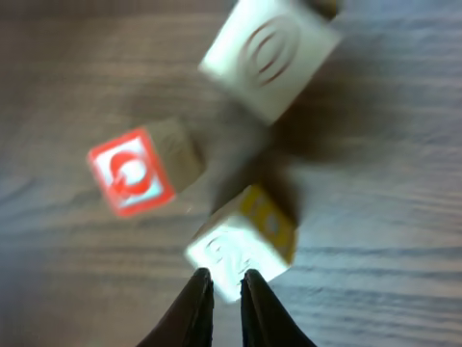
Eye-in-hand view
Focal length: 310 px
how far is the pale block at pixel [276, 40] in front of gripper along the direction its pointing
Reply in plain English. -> The approach-axis offset between the TCP and the pale block at pixel [276, 40] is 2.5 centimetres.
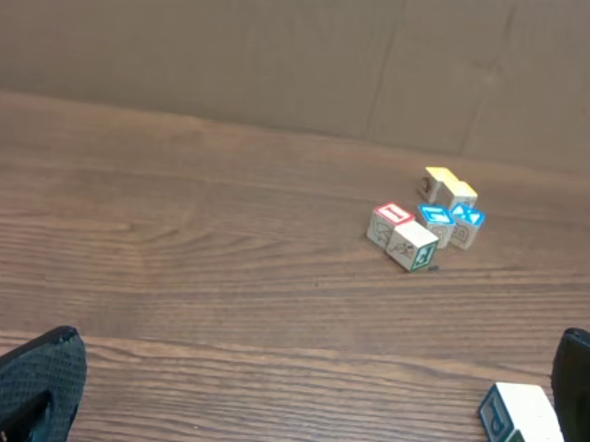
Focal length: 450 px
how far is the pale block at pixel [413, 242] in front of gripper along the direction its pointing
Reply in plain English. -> The approach-axis offset between the TCP and the pale block at pixel [413, 242] is 25.8 centimetres.
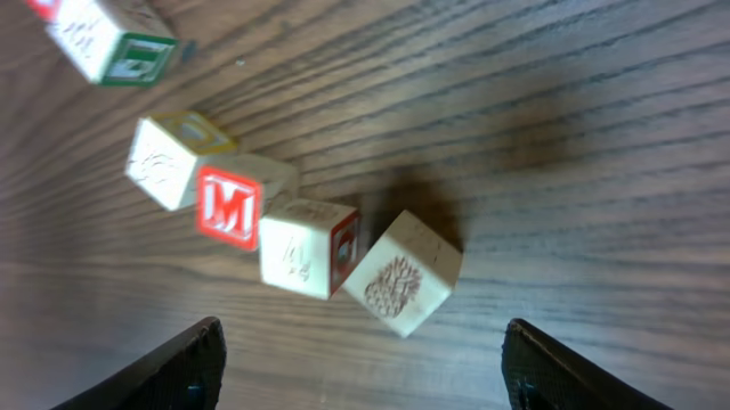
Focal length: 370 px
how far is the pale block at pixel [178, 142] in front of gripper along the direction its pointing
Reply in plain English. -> The approach-axis offset between the TCP and the pale block at pixel [178, 142] is 7.2 centimetres.
